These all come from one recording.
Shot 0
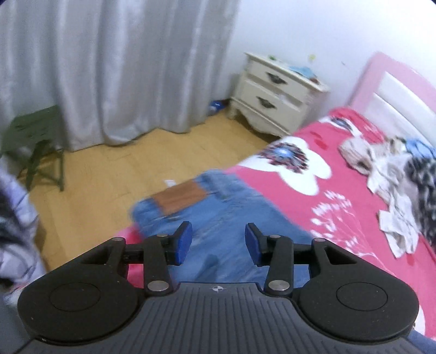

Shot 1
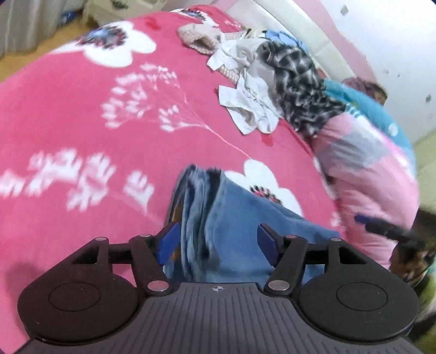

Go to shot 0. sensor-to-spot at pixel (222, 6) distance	87.1 cm
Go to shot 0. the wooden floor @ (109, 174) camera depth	89.0 cm
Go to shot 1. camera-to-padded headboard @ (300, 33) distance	103.9 cm
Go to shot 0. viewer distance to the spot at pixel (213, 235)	22.1 cm
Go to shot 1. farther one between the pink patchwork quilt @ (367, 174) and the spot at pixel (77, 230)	the pink patchwork quilt @ (367, 174)
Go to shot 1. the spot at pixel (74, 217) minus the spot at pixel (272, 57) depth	-35.4 cm
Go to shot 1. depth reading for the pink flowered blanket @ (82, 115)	20.8 cm
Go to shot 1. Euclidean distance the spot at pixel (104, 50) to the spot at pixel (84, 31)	114.5 cm
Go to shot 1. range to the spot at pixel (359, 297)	4.5 cm
